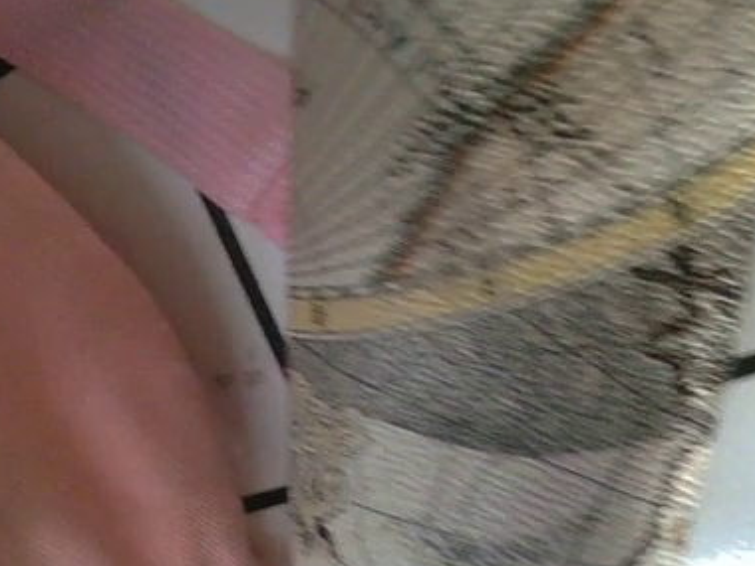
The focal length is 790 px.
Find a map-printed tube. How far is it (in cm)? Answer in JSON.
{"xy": [519, 302], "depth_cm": 9.9}
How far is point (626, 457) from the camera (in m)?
0.106
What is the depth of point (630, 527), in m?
0.111
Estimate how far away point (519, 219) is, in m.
0.095
